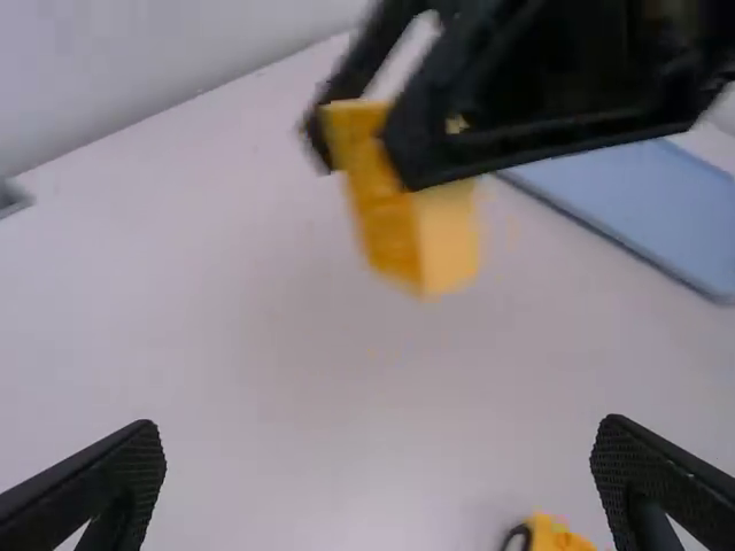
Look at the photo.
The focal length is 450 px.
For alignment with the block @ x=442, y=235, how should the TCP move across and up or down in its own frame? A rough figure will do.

Shift 1 centimeter to the right and 4 centimeters up.

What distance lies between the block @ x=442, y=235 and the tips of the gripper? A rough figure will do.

It's 5 centimeters.

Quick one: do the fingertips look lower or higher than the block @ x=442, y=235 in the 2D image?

In the 2D image, the fingertips appear lower than the block @ x=442, y=235.

